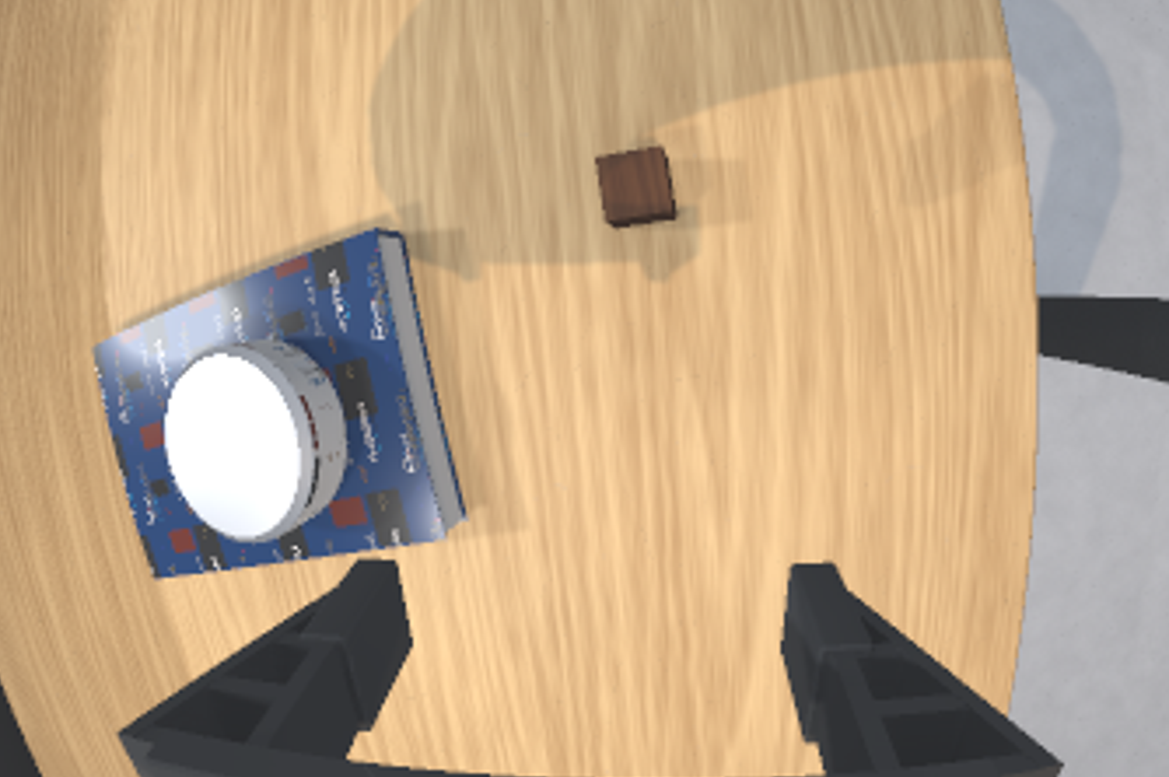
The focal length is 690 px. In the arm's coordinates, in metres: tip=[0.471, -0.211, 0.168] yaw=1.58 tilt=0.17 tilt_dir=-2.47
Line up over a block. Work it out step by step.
Block: at (635, 187)
Spot straight below the gripper: (677, 418)
Offset right in the image ≈ -0.014 m
Offset up in the image ≈ 0.092 m
Image right, in the arm's axes = (cos(yaw), sin(yaw)) = (cos(1.58), sin(1.58)) = (-0.009, 1.000)
Image up, in the arm's axes = (-sin(yaw), cos(yaw)) = (-1.000, -0.009)
Move = offset right · image right + offset up · image up = -0.014 · (-0.009, 1.000) + 0.092 · (-1.000, -0.009) = (-0.092, -0.015) m
Target = tip + move = (0.471, -0.211) + (-0.092, -0.015) = (0.379, -0.226) m
Length of the move = √((-0.092)² + (-0.015)²) = 0.093 m
Already lined up (within 0.02 m)? 0.093 ≥ 0.02, so no
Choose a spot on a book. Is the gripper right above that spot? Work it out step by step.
Book: at (365, 369)
Spot straight below the gripper: (677, 418)
Offset right in the image ≈ -0.128 m
Offset up in the image ≈ 0.025 m
Image right, in the arm's axes = (cos(yaw), sin(yaw)) = (cos(1.58), sin(1.58)) = (-0.009, 1.000)
Image up, in the arm's axes = (-sin(yaw), cos(yaw)) = (-1.000, -0.009)
Move = offset right · image right + offset up · image up = -0.128 · (-0.009, 1.000) + 0.025 · (-1.000, -0.009) = (-0.024, -0.128) m
Target = tip + move = (0.471, -0.211) + (-0.024, -0.128) = (0.447, -0.339) m
Length of the move = √((-0.024)² + (-0.128)²) = 0.130 m
Lined up (within 0.02 m)? 0.130 ≥ 0.02, so no
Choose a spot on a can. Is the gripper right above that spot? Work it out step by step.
Can: at (257, 439)
Spot straight below the gripper: (677, 418)
Offset right in the image ≈ -0.162 m
Offset up in the image ≈ 0.001 m
Image right, in the arm's axes = (cos(yaw), sin(yaw)) = (cos(1.58), sin(1.58)) = (-0.009, 1.000)
Image up, in the arm's axes = (-sin(yaw), cos(yaw)) = (-1.000, -0.009)
Move = offset right · image right + offset up · image up = -0.162 · (-0.009, 1.000) + 0.001 · (-1.000, -0.009) = (0.000, -0.162) m
Target = tip + move = (0.471, -0.211) + (0.000, -0.162) = (0.471, -0.373) m
Length of the move = √(0.000² + (-0.162)²) = 0.162 m
Lined up (within 0.02 m)? 0.162 ≥ 0.02, so no
